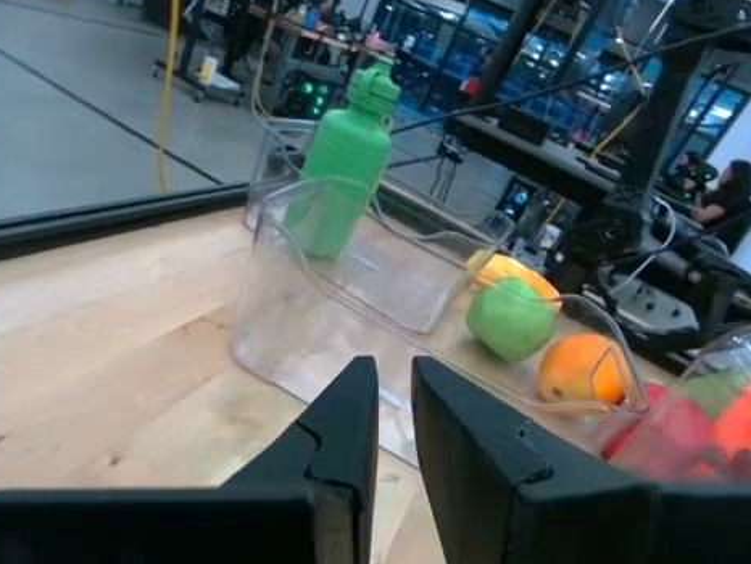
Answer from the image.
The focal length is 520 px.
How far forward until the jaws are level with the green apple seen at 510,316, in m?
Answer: 0.342 metres
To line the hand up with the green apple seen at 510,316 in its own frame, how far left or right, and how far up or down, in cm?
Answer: Right by 14.0 centimetres; down by 13.7 centimetres
